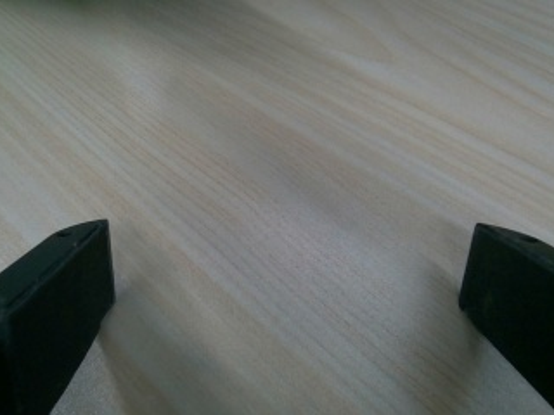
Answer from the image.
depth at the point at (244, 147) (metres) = 0.120
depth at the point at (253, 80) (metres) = 0.134
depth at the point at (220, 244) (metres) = 0.105
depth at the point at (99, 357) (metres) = 0.089
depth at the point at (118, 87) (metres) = 0.129
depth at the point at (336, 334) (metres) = 0.095
